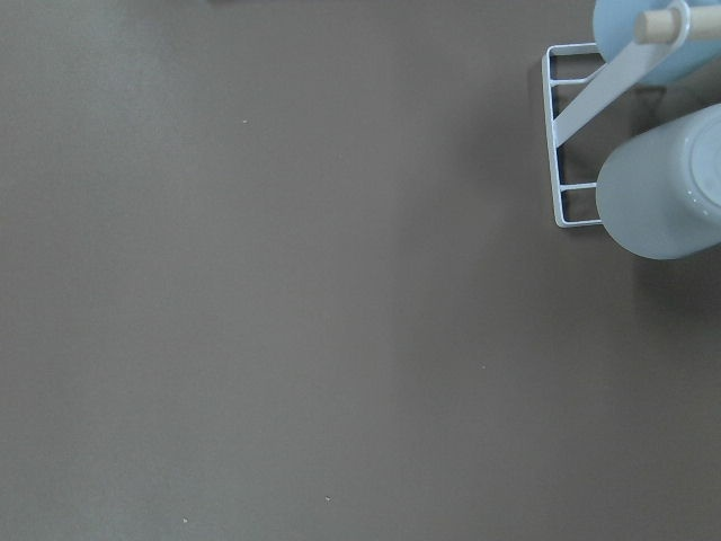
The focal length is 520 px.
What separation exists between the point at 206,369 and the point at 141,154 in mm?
173

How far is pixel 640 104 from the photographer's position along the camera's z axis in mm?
385

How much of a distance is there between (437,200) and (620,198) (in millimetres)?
136

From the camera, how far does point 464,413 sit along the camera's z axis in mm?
384

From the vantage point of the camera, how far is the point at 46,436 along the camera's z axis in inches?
15.72

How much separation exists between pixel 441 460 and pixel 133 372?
0.787ft

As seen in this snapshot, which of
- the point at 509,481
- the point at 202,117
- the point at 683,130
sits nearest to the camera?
the point at 683,130

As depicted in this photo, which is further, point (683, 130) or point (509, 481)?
point (509, 481)

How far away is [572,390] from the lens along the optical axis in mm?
380

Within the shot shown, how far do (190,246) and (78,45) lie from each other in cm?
18.5

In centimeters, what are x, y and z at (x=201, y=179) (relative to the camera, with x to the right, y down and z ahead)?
(-12.3, -7.2, 40.2)

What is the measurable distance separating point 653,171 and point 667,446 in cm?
22.7

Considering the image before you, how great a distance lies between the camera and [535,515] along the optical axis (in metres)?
0.378

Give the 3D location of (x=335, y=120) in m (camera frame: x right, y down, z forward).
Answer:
(-0.020, -0.117, 0.399)

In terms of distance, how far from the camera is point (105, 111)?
1.340ft

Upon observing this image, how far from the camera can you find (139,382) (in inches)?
15.64

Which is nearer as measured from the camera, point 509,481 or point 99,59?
point 509,481

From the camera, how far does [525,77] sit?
393 mm

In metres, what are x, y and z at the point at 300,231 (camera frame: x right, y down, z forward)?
(-0.046, -0.032, 0.396)

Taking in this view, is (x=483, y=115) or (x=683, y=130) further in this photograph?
(x=483, y=115)

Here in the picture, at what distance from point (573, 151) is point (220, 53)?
0.279 metres

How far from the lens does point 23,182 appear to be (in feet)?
1.343

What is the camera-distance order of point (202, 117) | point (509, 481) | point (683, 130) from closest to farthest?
1. point (683, 130)
2. point (509, 481)
3. point (202, 117)
